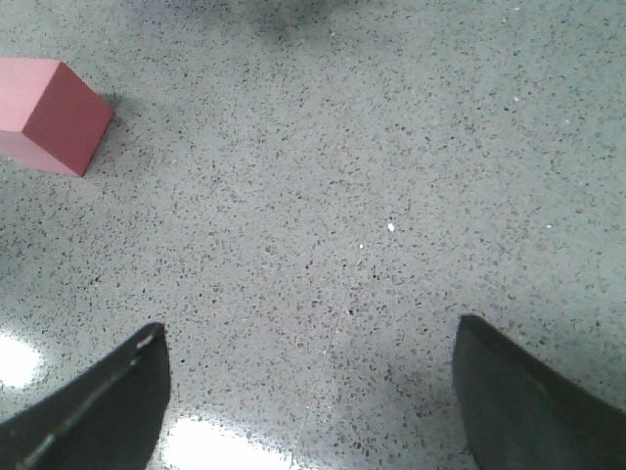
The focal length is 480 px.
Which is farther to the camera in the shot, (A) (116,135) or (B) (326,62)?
(A) (116,135)

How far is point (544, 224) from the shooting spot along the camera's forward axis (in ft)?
0.863

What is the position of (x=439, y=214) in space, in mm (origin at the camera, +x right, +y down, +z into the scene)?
(75, -5, 280)

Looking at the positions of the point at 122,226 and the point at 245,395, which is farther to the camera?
the point at 122,226

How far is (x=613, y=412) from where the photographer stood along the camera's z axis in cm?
7.5

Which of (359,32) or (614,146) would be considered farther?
(359,32)

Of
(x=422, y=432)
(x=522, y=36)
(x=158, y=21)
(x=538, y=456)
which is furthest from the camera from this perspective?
(x=158, y=21)

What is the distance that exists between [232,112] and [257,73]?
36mm

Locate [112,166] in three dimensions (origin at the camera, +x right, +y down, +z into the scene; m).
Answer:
(-0.146, -0.042, 0.359)

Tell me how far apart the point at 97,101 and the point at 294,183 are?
169 mm

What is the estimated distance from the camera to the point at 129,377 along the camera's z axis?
0.301 ft

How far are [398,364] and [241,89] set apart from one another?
22.5 centimetres

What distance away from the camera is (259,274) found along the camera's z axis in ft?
0.963

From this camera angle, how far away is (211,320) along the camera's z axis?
0.289 metres

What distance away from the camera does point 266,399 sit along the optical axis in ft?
0.862

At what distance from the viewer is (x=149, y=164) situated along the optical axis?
351mm

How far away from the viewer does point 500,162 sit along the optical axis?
284 millimetres

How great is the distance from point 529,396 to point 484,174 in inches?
8.63

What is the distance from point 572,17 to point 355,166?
0.170 metres

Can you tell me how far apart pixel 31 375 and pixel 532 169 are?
0.329 meters

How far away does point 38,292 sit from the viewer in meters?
0.330

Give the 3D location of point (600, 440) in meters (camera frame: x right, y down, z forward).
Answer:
(0.040, 0.030, 0.067)

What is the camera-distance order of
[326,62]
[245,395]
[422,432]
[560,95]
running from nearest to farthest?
[422,432] < [245,395] < [560,95] < [326,62]
